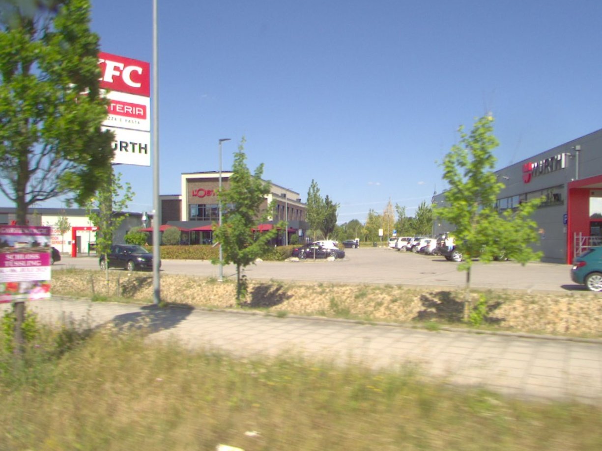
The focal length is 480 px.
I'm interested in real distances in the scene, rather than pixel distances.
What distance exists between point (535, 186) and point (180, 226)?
3803cm

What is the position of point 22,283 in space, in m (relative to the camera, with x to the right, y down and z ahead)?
(-3.24, 0.66, 5.64)

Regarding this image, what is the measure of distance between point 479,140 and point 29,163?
9.48 metres

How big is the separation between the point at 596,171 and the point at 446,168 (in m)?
17.4

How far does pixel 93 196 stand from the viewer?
5994mm

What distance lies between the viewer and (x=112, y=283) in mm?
22694

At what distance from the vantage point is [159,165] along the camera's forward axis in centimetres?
1089

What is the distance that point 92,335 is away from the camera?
6891 mm

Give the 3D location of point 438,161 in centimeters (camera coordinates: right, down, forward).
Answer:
(353, -159, 1247)

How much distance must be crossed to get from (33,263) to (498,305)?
12.3 meters

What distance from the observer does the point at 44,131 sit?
5368mm

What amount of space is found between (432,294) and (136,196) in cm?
1224

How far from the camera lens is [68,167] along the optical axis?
19.9 feet

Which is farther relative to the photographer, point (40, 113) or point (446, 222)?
point (446, 222)

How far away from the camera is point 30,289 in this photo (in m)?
5.73

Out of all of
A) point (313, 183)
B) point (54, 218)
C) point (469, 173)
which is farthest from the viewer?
point (54, 218)

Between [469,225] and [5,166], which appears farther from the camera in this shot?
[469,225]

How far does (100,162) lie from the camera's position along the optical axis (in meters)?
6.19

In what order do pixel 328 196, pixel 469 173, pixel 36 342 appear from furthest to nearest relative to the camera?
pixel 328 196, pixel 469 173, pixel 36 342

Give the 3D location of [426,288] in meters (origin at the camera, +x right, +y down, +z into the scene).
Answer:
(4.36, 2.11, 16.62)

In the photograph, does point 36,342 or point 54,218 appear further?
point 54,218

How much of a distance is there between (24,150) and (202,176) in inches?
2177

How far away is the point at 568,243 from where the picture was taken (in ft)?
85.1
